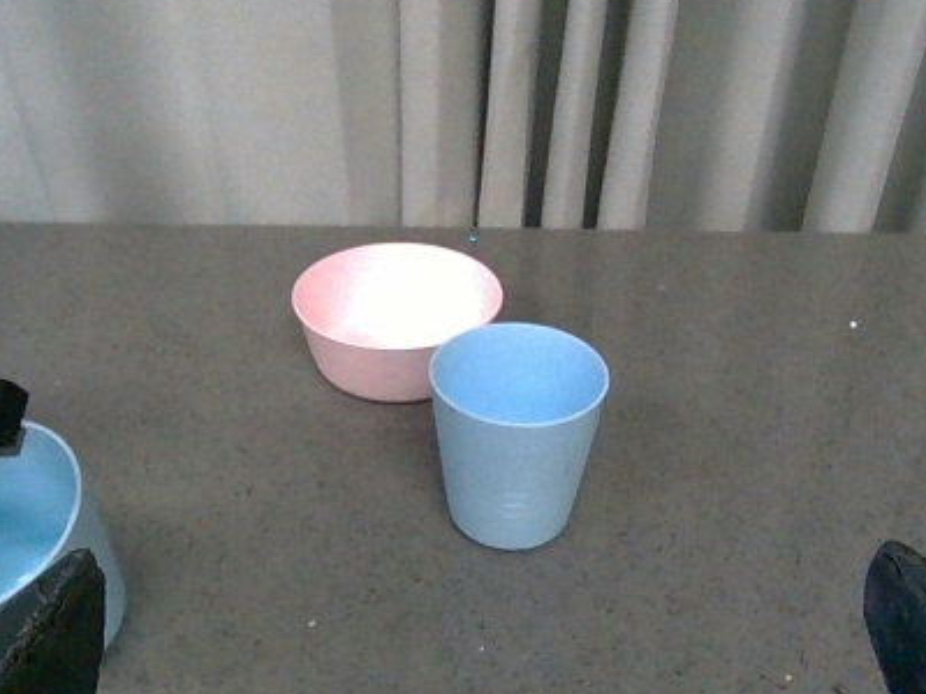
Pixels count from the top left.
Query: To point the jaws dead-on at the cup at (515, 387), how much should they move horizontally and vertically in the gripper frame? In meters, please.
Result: Right 0.042 meters, down 0.158 meters.
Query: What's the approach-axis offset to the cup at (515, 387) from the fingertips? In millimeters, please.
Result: About 296 millimeters.
